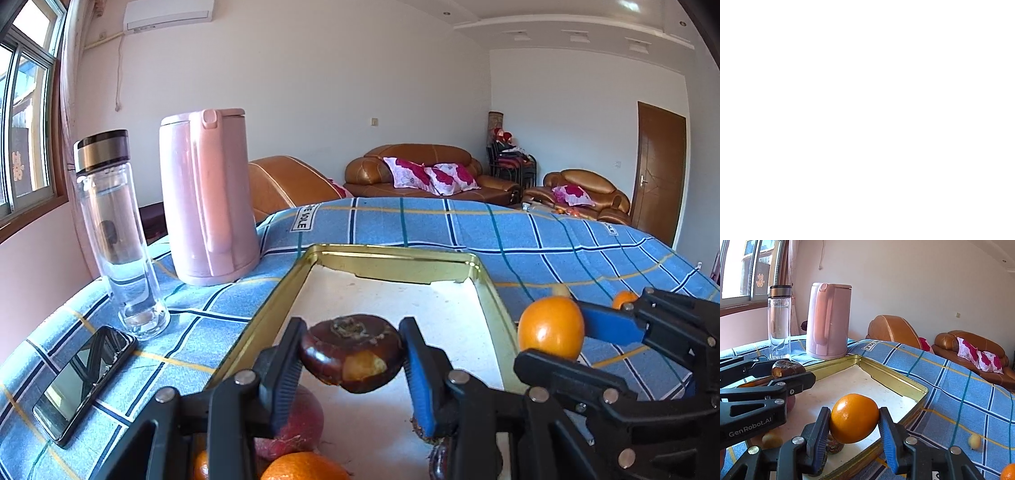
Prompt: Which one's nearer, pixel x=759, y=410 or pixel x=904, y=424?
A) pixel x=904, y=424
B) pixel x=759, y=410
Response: B) pixel x=759, y=410

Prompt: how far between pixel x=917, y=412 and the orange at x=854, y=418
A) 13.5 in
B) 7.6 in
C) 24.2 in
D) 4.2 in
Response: B) 7.6 in

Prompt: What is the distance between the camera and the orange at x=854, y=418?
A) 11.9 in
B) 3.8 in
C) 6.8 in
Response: B) 3.8 in

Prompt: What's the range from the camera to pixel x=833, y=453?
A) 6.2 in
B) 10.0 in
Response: A) 6.2 in

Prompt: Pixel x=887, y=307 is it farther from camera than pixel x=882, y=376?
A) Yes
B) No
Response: A) Yes

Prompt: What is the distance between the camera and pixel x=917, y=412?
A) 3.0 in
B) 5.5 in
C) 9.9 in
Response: C) 9.9 in

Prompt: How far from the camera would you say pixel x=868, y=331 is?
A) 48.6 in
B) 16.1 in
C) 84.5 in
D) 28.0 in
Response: C) 84.5 in

